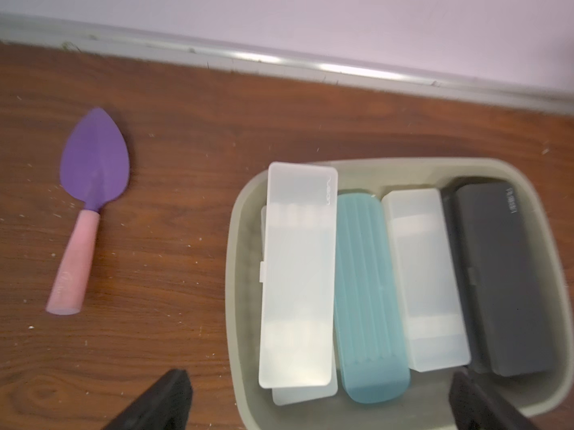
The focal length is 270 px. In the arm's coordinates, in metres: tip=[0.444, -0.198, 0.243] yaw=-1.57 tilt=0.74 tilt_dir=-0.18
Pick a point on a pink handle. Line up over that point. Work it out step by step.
Pink handle: at (75, 265)
Where the gripper would land: (290, 320)
Offset right in the image: about -0.217 m
Offset up in the image: about 0.052 m
Image right, in the arm's axes = (cos(yaw), sin(yaw)) = (cos(-1.57), sin(-1.57)) = (0.001, -1.000)
Image up, in the arm's axes = (-sin(yaw), cos(yaw)) = (1.000, 0.001)
Move = offset right * image right + offset up * image up = -0.217 * (0.001, -1.000) + 0.052 * (1.000, 0.001) = (0.052, 0.217) m
New position = tip + move = (0.444, -0.198) + (0.052, 0.217) = (0.496, 0.019) m
Distance to move = sqrt(0.052^2 + 0.217^2) = 0.223 m
Lined up to begin with (within 0.02 m)? 0.223 >= 0.02, so no
